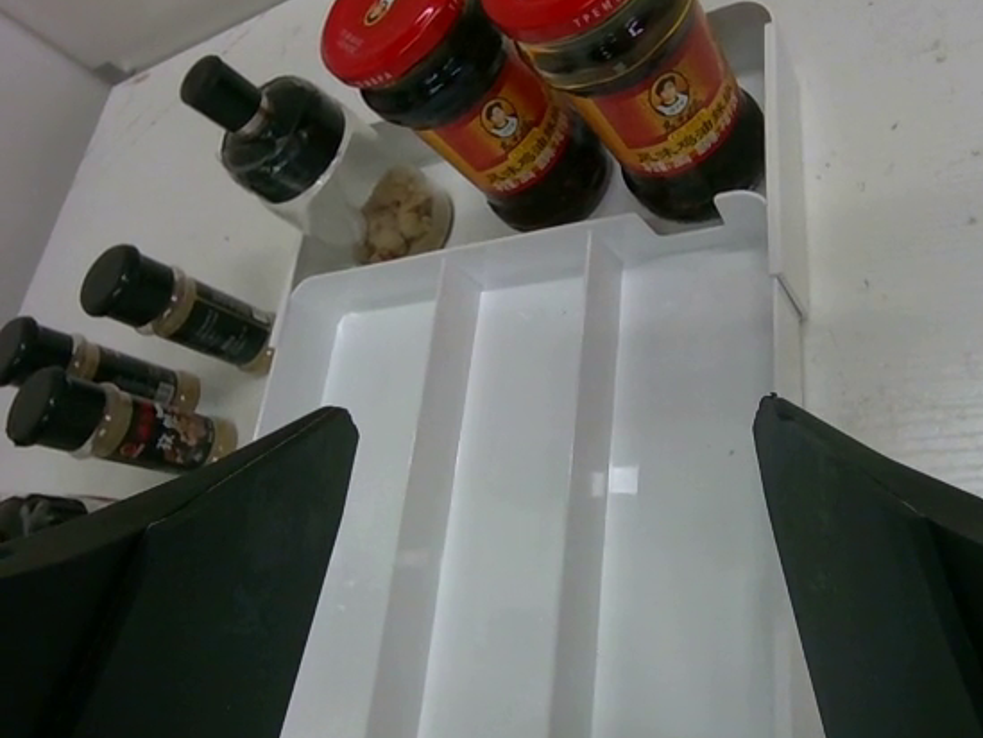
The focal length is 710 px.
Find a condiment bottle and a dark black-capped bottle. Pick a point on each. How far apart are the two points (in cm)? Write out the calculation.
Condiment bottle: pixel (133, 289), depth ≈ 35.5 cm
Dark black-capped bottle: pixel (68, 414), depth ≈ 34.6 cm
Gap in the image plane ≈ 6.8 cm
Depth gap = 35.5 − 34.6 = 0.9 cm
Total distance = √(gap in the image plane² + depth gap²) = √(6.8² + 0.9²) = 6.9 cm
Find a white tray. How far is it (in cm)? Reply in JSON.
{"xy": [570, 480], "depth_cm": 26.8}
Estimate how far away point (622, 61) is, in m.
0.23
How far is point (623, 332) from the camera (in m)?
0.31
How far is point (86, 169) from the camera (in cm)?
69.5
